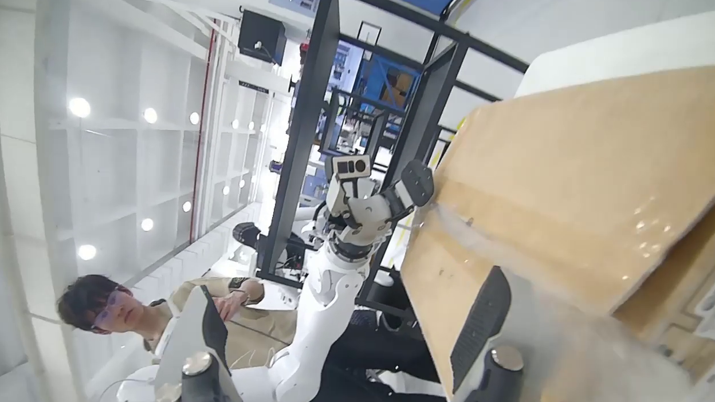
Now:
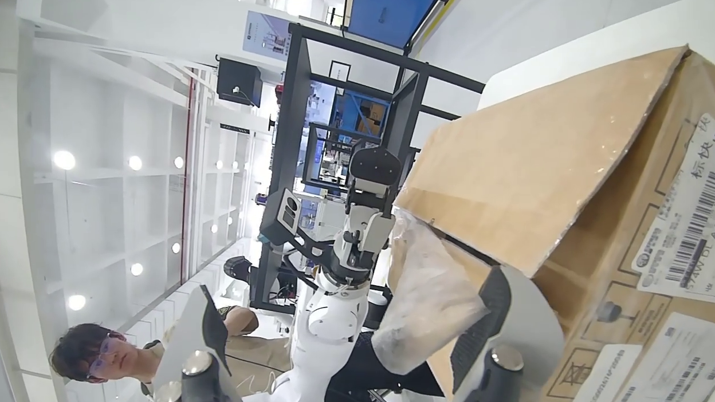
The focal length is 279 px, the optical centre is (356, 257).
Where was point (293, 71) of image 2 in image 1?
[320, 30]
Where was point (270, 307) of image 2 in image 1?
[276, 279]
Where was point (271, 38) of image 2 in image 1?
out of view
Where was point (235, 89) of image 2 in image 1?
[257, 44]
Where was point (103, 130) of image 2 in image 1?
[120, 78]
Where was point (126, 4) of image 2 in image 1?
out of view
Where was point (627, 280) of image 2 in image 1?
[687, 323]
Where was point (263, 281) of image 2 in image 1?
[271, 251]
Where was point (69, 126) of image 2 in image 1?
[86, 72]
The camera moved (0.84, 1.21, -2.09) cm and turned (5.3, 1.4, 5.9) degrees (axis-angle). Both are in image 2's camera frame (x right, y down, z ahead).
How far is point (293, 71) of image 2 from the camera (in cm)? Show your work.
In image 1: (320, 30)
Lens distortion: too large to triangulate
Depth by eye ≈ 66.2 cm
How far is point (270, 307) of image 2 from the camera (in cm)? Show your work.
In image 1: (276, 279)
Lens distortion: small
Corrected for the turn = (276, 279) rotated by (-5.3, -1.4, -5.9) degrees = (272, 314)
Disparity in y = 314 - 307 = 7 px, too small to triangulate
Depth by eye ≈ 87.4 cm
